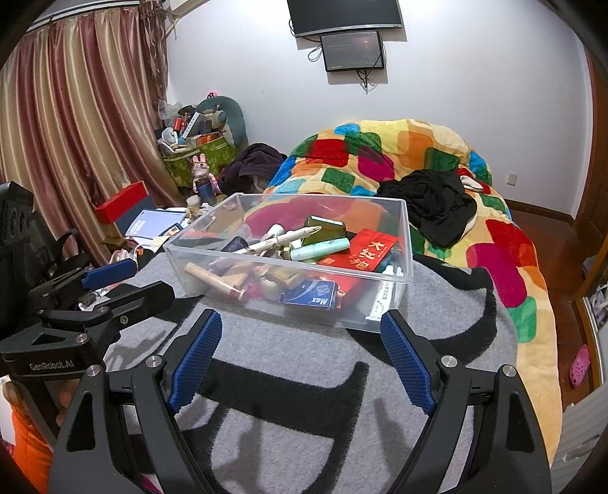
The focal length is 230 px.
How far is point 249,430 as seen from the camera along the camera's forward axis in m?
0.137

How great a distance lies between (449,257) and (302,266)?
1.432 feet

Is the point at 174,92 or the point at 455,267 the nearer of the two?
the point at 455,267

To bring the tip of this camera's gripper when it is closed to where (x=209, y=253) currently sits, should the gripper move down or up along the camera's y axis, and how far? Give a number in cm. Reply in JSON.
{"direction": "up", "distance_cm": 3.5}

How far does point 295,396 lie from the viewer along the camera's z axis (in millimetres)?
160

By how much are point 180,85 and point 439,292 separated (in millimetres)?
2451

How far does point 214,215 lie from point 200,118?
175.3 centimetres

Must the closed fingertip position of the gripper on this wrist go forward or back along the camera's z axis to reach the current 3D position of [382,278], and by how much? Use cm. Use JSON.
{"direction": "forward", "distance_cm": 3.2}

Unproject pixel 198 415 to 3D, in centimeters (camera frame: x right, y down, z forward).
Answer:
(-8.2, 13.5, 14.6)

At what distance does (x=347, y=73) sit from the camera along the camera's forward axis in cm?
123.0

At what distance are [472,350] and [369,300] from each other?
0.393 ft

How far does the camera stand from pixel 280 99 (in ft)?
4.921

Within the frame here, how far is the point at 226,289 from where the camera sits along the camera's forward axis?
242mm

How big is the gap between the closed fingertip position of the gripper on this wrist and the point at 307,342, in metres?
0.090

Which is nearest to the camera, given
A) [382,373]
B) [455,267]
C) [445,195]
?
[382,373]

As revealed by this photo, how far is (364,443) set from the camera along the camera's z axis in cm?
12.2

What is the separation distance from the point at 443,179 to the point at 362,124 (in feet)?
1.279

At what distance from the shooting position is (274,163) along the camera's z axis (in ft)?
3.326

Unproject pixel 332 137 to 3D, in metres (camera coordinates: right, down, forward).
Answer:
(0.126, -0.427, 0.798)

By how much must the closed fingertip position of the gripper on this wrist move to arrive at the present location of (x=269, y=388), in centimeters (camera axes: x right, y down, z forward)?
(-2.5, 7.5, 3.9)

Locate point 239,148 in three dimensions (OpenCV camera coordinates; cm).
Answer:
(-48.9, -86.2, 177.3)

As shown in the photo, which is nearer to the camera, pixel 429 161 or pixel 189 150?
pixel 429 161

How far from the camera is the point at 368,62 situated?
1.077m

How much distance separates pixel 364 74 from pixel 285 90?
593mm

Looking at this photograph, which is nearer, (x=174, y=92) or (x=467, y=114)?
(x=467, y=114)

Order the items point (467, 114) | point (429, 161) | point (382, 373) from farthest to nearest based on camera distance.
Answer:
point (467, 114) > point (429, 161) > point (382, 373)

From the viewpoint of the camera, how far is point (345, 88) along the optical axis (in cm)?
131.2
